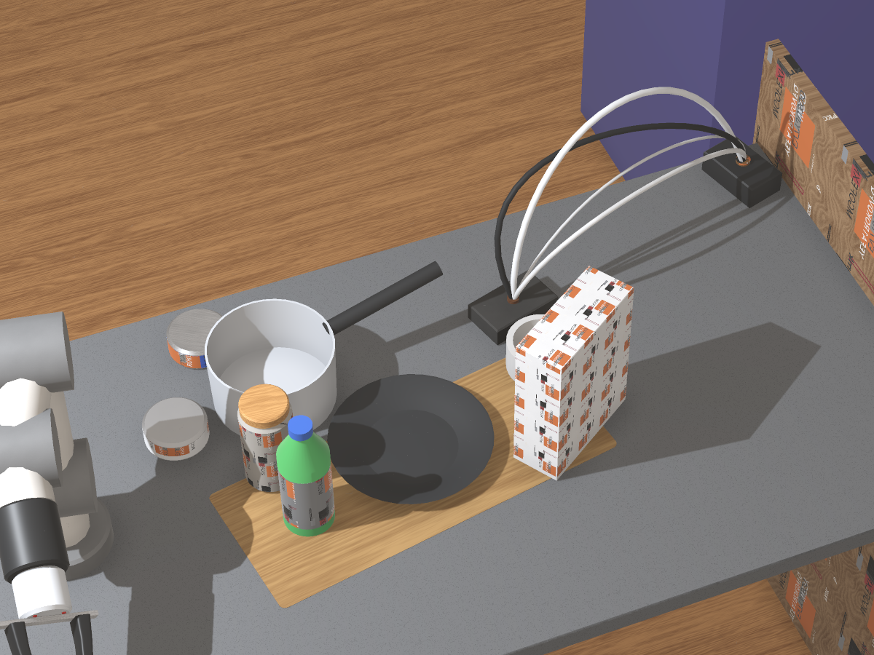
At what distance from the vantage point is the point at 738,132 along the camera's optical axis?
3.81 m

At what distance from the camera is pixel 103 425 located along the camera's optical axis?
2810mm

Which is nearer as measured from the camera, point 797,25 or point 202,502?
point 202,502

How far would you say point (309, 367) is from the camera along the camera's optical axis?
2.87 m

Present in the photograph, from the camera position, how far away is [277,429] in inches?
103.90

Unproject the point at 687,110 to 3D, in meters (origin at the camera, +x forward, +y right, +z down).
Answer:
(3.866, 0.453, -0.393)

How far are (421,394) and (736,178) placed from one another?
0.59 metres

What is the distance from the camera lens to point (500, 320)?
2.88 m

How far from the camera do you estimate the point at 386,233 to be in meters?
4.20

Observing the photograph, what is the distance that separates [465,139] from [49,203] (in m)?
0.85

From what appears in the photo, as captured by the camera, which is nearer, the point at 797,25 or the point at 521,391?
the point at 521,391

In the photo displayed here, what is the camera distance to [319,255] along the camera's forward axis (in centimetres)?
416.6

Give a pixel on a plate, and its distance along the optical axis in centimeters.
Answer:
[410,439], 278.1 centimeters

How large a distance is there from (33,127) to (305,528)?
1.99m

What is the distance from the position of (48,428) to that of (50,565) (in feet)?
0.52

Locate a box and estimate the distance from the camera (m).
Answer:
[572,372], 2.608 m

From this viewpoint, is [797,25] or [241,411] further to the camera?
[797,25]

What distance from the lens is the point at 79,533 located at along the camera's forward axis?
8.637 feet

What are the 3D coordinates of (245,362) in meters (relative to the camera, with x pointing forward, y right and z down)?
(2.875, -0.259, 0.047)
